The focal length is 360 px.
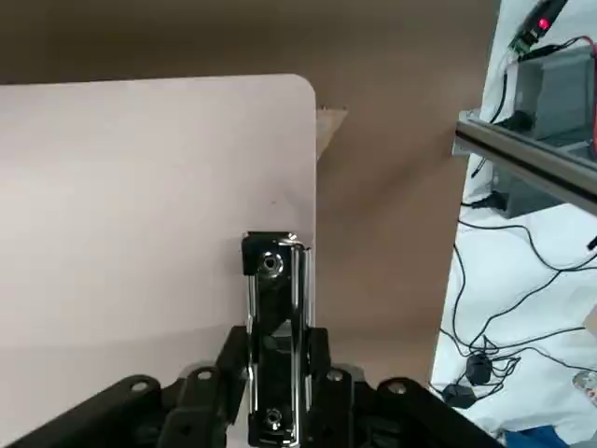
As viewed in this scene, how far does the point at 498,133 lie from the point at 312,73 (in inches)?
11.27

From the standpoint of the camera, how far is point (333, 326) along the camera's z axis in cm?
78.1

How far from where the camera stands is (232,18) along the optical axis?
472 mm

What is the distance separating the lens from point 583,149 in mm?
621

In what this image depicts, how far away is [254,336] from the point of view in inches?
5.70

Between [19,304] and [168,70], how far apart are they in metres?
0.41

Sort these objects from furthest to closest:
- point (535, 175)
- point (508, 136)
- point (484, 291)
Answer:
point (484, 291) > point (508, 136) > point (535, 175)

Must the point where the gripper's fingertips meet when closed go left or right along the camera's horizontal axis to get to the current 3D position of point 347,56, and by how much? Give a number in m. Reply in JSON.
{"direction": "right", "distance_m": 0.077}

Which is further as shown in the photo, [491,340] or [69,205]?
[491,340]

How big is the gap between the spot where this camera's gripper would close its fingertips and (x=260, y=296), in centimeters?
2.9

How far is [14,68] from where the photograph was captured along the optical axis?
17.80 inches

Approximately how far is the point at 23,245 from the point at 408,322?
0.79 meters

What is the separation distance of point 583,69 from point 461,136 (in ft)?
0.66

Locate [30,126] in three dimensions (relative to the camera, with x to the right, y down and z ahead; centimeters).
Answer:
(-11.2, -4.3, 14.9)

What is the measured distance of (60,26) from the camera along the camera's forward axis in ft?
1.45

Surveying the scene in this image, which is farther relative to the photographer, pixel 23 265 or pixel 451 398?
pixel 451 398

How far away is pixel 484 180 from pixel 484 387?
66.9 centimetres

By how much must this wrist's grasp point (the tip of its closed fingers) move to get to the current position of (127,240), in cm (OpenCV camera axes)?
(-6.7, -4.6, 0.0)

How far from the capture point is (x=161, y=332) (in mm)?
163

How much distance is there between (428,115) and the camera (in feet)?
1.95

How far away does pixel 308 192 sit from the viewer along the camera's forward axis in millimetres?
147

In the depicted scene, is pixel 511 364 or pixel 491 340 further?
pixel 511 364

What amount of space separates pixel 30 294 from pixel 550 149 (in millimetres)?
547

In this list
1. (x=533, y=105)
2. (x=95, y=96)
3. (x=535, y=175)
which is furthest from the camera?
(x=533, y=105)

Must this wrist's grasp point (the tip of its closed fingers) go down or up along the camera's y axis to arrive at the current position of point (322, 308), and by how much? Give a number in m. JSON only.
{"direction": "down", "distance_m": 0.113}

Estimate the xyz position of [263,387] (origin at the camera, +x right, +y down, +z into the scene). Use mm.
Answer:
(-15, 65, 147)

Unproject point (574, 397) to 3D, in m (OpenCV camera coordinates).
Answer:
(0.872, 0.535, 1.144)
